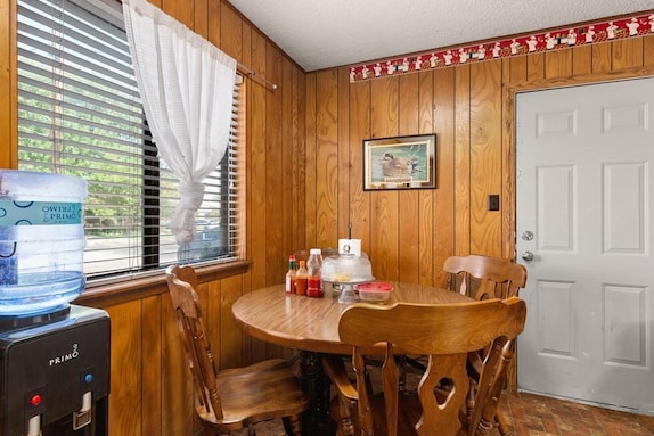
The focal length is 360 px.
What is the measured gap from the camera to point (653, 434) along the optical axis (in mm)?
2009

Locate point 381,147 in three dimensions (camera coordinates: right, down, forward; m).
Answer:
(0.43, -0.56, 2.89)

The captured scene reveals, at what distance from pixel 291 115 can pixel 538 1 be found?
1753 mm

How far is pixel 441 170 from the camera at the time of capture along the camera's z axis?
8.96 feet

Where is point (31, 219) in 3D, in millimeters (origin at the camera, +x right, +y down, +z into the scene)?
(-767, 3, 916)

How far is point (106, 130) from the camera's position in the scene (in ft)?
4.91

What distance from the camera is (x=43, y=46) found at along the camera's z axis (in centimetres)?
126

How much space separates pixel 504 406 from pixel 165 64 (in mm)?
2744

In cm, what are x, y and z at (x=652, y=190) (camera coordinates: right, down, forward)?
(199, -17, 224)

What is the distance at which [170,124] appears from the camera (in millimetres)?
1639

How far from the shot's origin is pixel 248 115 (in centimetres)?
234

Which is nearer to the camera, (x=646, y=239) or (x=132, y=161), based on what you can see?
(x=132, y=161)

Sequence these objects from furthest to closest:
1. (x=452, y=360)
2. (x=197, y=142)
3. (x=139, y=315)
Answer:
(x=197, y=142), (x=139, y=315), (x=452, y=360)

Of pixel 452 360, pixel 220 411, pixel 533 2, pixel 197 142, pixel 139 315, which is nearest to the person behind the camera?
pixel 452 360

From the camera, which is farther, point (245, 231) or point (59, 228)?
point (245, 231)

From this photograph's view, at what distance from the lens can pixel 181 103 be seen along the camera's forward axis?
1688mm

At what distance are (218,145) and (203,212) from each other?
1.36 ft

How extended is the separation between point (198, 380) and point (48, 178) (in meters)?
0.86

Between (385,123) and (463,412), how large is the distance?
2135 millimetres

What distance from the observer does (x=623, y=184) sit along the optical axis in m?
2.30

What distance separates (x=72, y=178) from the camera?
1.16 m

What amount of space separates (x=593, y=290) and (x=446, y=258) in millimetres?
923

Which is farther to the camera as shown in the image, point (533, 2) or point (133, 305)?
point (533, 2)
